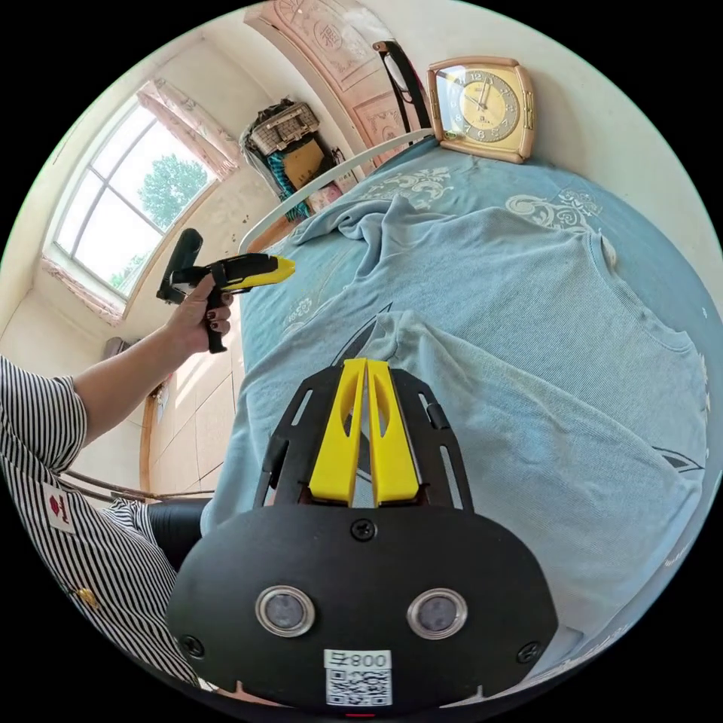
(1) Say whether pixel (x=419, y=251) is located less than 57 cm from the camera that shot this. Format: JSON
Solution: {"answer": true}
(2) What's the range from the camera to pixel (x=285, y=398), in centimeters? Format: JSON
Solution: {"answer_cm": 32.2}
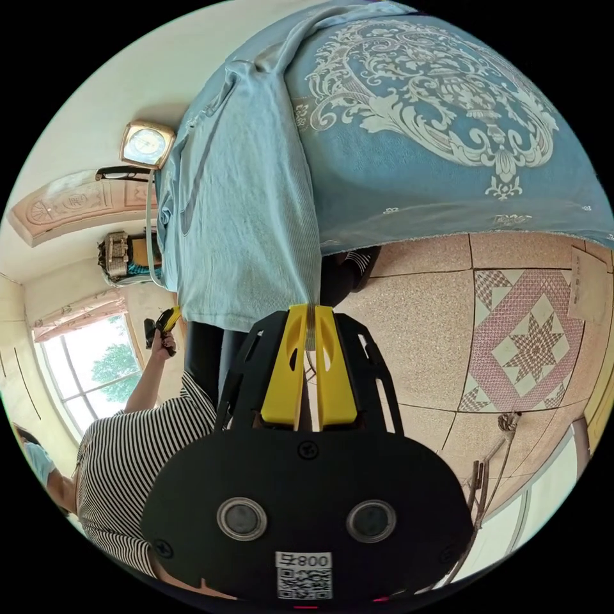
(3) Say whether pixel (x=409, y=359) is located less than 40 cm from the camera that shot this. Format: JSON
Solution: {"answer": false}
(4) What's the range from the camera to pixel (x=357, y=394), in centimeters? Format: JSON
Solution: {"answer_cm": 6.6}
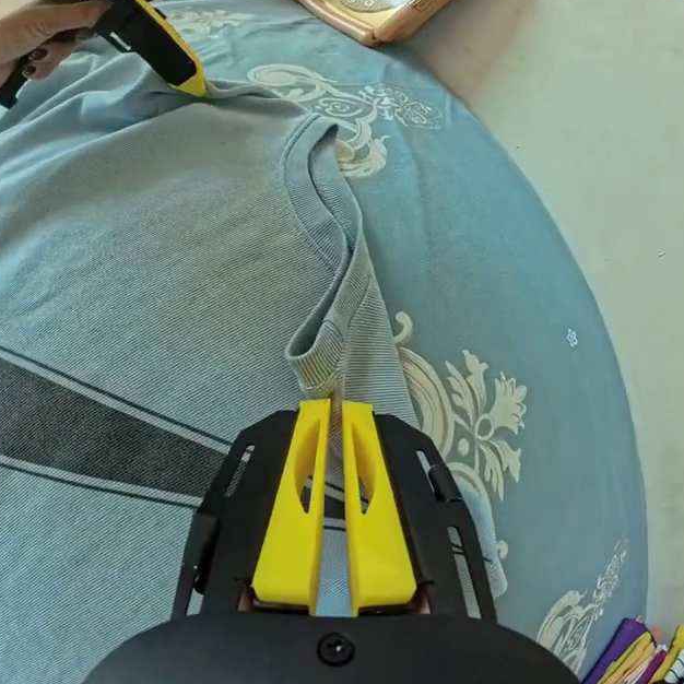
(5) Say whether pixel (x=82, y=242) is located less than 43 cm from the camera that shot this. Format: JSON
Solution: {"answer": true}
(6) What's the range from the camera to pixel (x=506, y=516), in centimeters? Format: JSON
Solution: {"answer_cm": 24.6}
